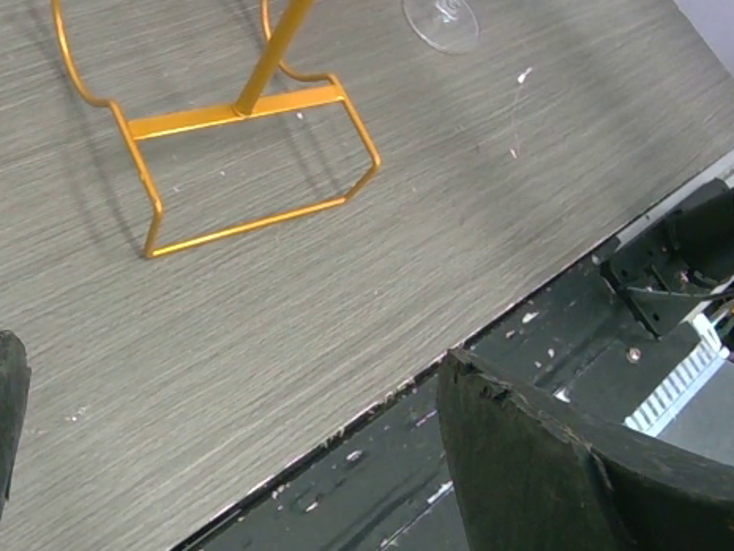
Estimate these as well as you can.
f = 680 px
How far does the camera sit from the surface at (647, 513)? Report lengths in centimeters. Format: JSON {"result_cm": 7.9}
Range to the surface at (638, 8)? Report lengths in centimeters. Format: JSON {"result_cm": 74.9}
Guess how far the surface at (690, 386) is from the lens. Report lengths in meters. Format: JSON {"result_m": 0.562}
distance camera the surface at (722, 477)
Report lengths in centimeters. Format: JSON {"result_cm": 8.5}
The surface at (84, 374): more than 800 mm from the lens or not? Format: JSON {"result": false}
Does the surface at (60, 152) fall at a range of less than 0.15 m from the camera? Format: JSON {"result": false}
